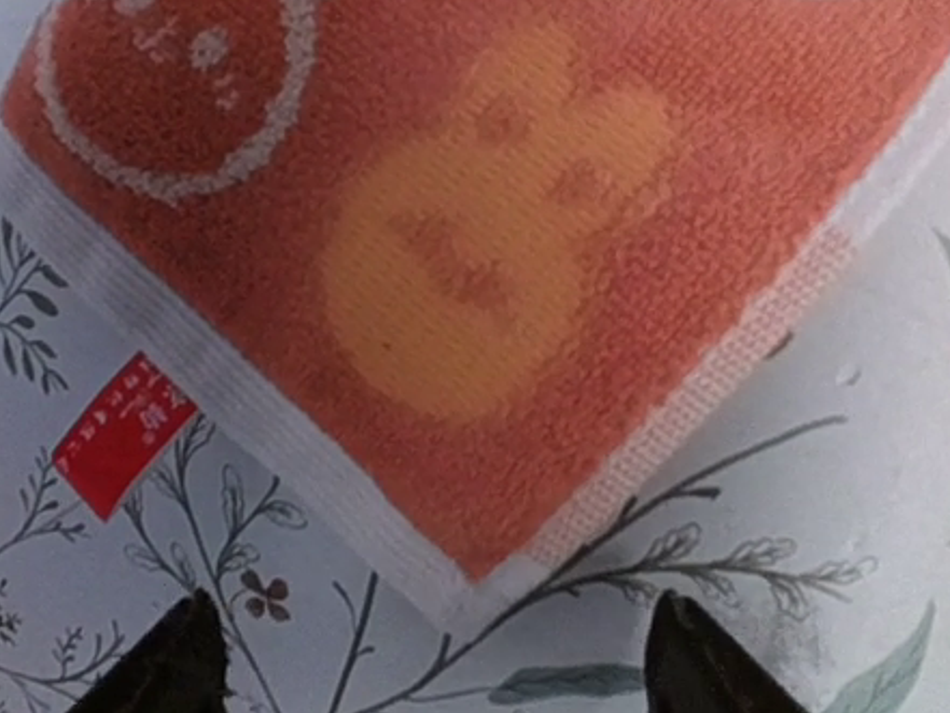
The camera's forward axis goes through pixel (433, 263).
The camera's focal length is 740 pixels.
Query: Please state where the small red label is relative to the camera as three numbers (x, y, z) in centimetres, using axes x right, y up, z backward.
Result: -4.9, -2.5, -11.5
